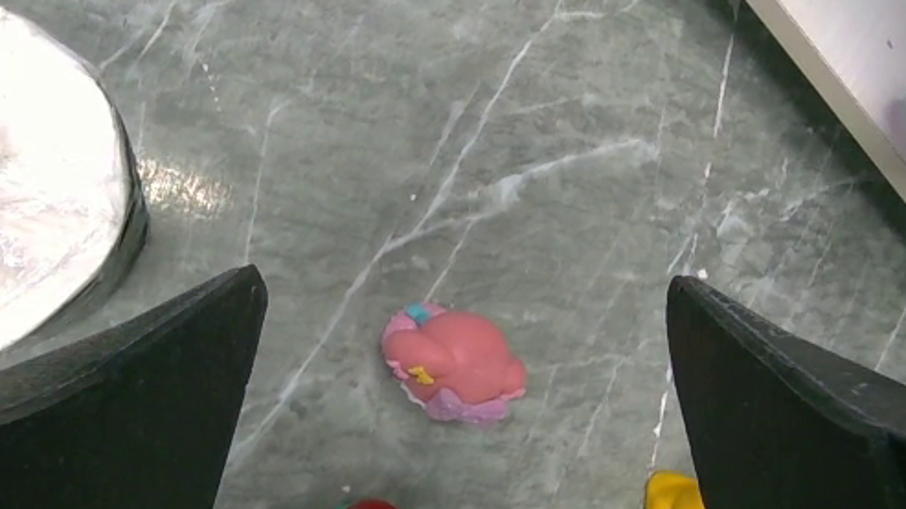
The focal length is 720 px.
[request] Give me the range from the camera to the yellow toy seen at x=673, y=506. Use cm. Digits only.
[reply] 33.7
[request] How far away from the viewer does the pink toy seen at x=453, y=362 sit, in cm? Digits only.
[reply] 26.4
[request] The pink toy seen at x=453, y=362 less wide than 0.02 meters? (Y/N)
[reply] N
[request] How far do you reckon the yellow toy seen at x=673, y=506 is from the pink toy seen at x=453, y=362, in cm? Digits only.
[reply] 15.0
